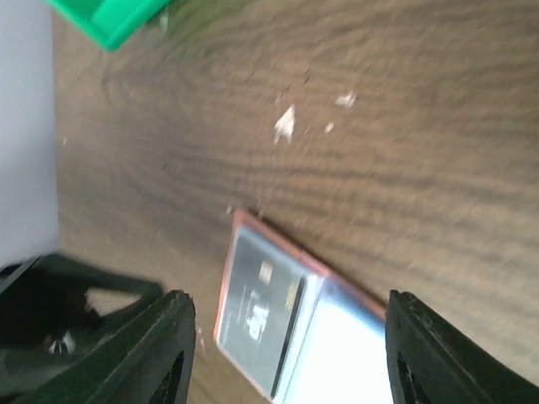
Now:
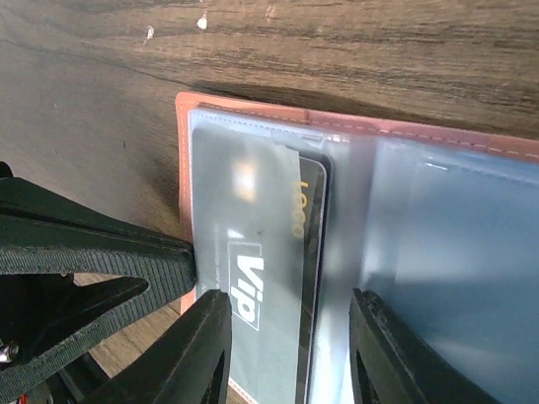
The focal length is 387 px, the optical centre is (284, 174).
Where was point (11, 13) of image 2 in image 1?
[127, 163]
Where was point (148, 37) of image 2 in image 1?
[227, 211]
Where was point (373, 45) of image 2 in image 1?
[347, 254]
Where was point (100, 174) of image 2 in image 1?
[192, 283]
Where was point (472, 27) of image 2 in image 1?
[386, 258]
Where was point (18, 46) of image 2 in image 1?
[131, 185]
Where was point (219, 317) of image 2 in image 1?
on the gripper
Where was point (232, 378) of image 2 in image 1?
out of view
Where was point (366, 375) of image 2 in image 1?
on the gripper
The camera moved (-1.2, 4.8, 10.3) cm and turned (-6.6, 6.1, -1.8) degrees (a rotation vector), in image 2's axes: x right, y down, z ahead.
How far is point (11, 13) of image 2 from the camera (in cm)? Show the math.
In image 1: (127, 163)
Lens distortion: small
Without the rotation = (127, 163) rotated by (6.6, -6.1, 1.8) degrees = (76, 110)
Disparity in y = 110 - 13 = 97 px
Pixels from centre = 110 - 174 = -64 px
Depth = (focal length × move down - pixels from centre × move ahead) / disparity = (387 × 4.8 - (-64) × 10.3) / 97 = (1857.6 - (-659.2)) / 97 = 2516.8 / 97 = 25.9 cm
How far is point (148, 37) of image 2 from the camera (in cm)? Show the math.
In image 1: (227, 211)
Lens distortion: small
Without the rotation = (227, 211) rotated by (6.6, -6.1, 1.8) degrees = (184, 164)
Disparity in y = 164 - 37 = 127 px
Pixels from centre = 164 - 174 = -10 px
Depth = (focal length × move down - pixels from centre × move ahead) / disparity = (387 × 4.8 - (-10) × 10.3) / 127 = (1857.6 - (-103)) / 127 = 1960.6 / 127 = 15.4 cm
